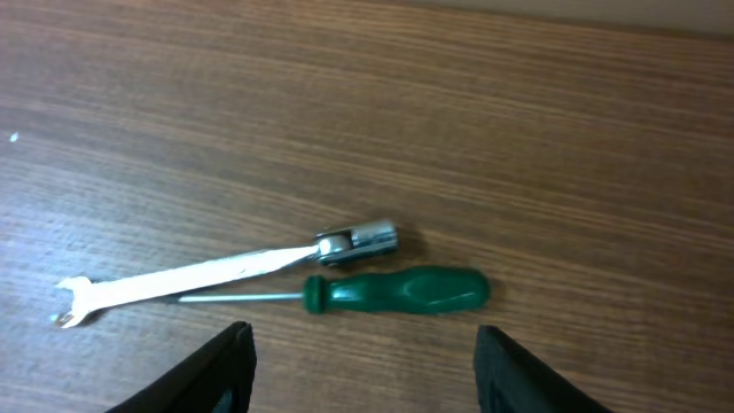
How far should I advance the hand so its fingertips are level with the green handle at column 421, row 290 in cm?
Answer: 5.0 cm.
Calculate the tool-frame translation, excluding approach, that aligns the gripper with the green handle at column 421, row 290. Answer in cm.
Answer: Right: 2.3 cm; down: 2.2 cm.
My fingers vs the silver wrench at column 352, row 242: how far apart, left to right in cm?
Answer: Left: 0.5 cm.
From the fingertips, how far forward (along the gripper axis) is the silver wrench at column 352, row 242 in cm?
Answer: 5.9 cm.
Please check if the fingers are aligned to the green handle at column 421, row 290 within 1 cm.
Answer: No.
